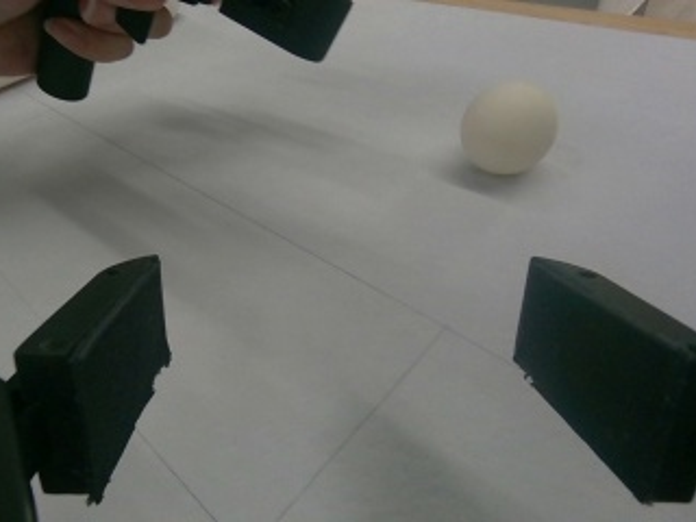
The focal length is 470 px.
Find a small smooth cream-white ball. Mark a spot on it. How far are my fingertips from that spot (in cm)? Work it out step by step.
Where the fingertips would meet: at (334, 297), depth: about 11.2 cm
Small smooth cream-white ball: at (510, 114), depth: about 19.3 cm
Forward = object depth - fingertip depth = 19.3 - 11.2 = 8.1 cm
Right of the fingertips: about 7.9 cm
Down from the fingertips: about -6.9 cm
Distance = sqrt(forward^2 + right^2 + down^2) = sqrt(8.1^2 + 7.9^2 + (-6.9)^2) = 13.3 cm
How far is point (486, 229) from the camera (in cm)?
19.4
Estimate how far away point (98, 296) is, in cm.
8.2
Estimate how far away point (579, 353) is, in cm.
8.1
